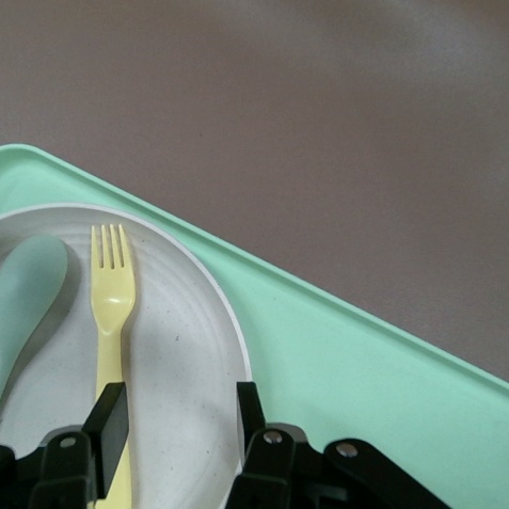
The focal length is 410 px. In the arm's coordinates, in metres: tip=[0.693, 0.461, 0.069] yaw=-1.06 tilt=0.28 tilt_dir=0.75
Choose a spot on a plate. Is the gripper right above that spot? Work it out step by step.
Plate: at (186, 356)
Where the gripper would land: (192, 387)
Gap right in the picture ≈ -0.003 m
Gap up in the picture ≈ 0.014 m
Picture right, in the arm's axes = (cos(yaw), sin(yaw)) = (cos(-1.06), sin(-1.06)) = (0.489, -0.872)
Picture up, in the arm's axes = (-sin(yaw), cos(yaw)) = (0.872, 0.489)
Move = gap right × picture right + gap up × picture up = -0.003 × (0.489, -0.872) + 0.014 × (0.872, 0.489) = (0.011, 0.009) m
Goal = tip + move = (0.693, 0.461) + (0.011, 0.009) = (0.704, 0.470) m
Length of the move = √(0.011² + 0.009²) = 0.014 m
Lined up (within 0.02 m)? 0.014 < 0.02, so yes
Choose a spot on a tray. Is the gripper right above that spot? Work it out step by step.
Tray: at (339, 375)
Where the gripper would land: (192, 387)
Gap right in the picture ≈ 0.077 m
Gap up in the picture ≈ 0.003 m
Picture right, in the arm's axes = (cos(yaw), sin(yaw)) = (cos(-1.06), sin(-1.06)) = (0.489, -0.872)
Picture up, in the arm's axes = (-sin(yaw), cos(yaw)) = (0.872, 0.489)
Move = gap right × picture right + gap up × picture up = 0.077 × (0.489, -0.872) + 0.003 × (0.872, 0.489) = (0.040, -0.066) m
Goal = tip + move = (0.693, 0.461) + (0.040, -0.066) = (0.733, 0.395) m
Length of the move = √(0.040² + (-0.066)²) = 0.077 m
Lined up (within 0.02 m)? 0.077 ≥ 0.02, so no
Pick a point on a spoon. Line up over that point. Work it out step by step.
Spoon: at (29, 284)
Where the gripper would land: (192, 387)
Gap right in the picture ≈ -0.079 m
Gap up in the picture ≈ 0.051 m
Picture right, in the arm's axes = (cos(yaw), sin(yaw)) = (cos(-1.06), sin(-1.06)) = (0.489, -0.872)
Picture up, in the arm's axes = (-sin(yaw), cos(yaw)) = (0.872, 0.489)
Move = gap right × picture right + gap up × picture up = -0.079 × (0.489, -0.872) + 0.051 × (0.872, 0.489) = (0.006, 0.094) m
Goal = tip + move = (0.693, 0.461) + (0.006, 0.094) = (0.699, 0.555) m
Length of the move = √(0.006² + 0.094²) = 0.094 m
Lined up already (within 0.02 m)? 0.094 ≥ 0.02, so no
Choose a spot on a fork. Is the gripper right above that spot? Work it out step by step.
Fork: at (112, 284)
Where the gripper would land: (192, 387)
Gap right in the picture ≈ -0.040 m
Gap up in the picture ≈ 0.052 m
Picture right, in the arm's axes = (cos(yaw), sin(yaw)) = (cos(-1.06), sin(-1.06)) = (0.489, -0.872)
Picture up, in the arm's axes = (-sin(yaw), cos(yaw)) = (0.872, 0.489)
Move = gap right × picture right + gap up × picture up = -0.040 × (0.489, -0.872) + 0.052 × (0.872, 0.489) = (0.026, 0.060) m
Goal = tip + move = (0.693, 0.461) + (0.026, 0.060) = (0.719, 0.521) m
Length of the move = √(0.026² + 0.060²) = 0.065 m
Lined up (within 0.02 m)? 0.065 ≥ 0.02, so no
